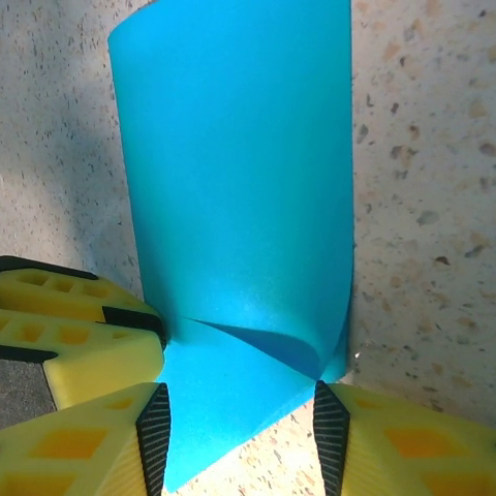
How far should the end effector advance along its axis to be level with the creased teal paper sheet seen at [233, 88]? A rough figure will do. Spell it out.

Forty-one millimetres

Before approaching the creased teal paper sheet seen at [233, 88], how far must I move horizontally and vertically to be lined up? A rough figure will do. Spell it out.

Two millimetres left, then sixty-four millimetres up

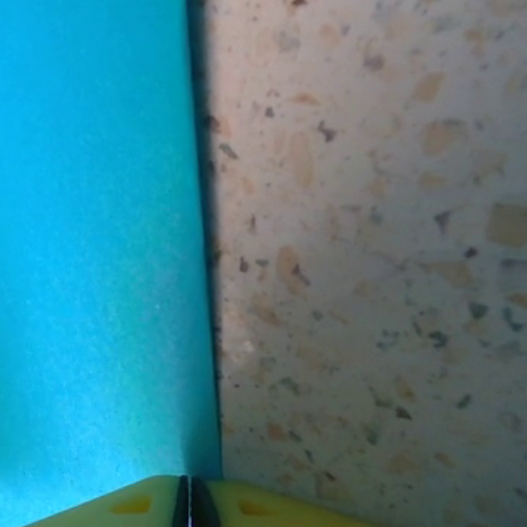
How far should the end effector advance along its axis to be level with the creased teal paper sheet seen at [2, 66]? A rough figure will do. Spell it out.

Twenty-seven millimetres

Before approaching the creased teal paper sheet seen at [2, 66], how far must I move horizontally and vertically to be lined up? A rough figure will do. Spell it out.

Thirty millimetres left, then sixty-three millimetres up

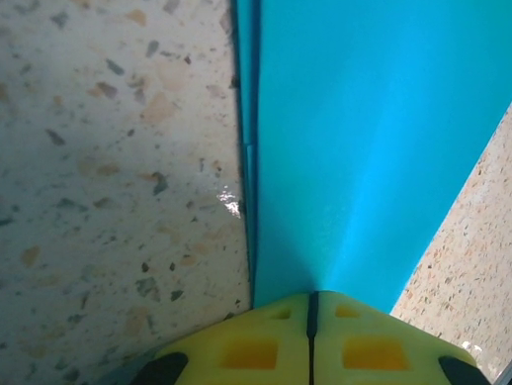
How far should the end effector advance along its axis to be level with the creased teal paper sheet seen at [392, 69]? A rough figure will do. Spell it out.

Twenty-three millimetres

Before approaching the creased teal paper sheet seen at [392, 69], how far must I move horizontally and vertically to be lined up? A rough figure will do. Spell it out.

Eighteen millimetres right, then fifty-three millimetres up

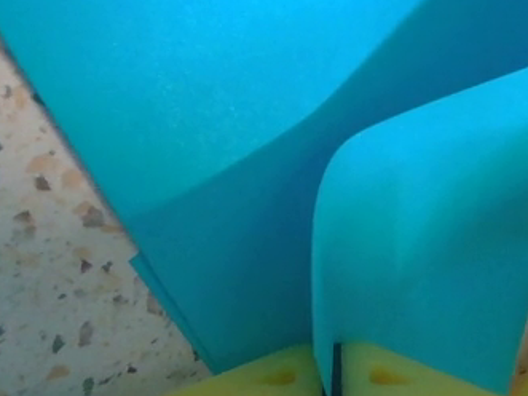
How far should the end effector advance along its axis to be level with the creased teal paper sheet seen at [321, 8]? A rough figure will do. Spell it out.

Seventeen millimetres

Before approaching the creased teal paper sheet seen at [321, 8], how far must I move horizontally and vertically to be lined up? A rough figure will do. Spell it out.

Two millimetres left, then fifty-one millimetres up

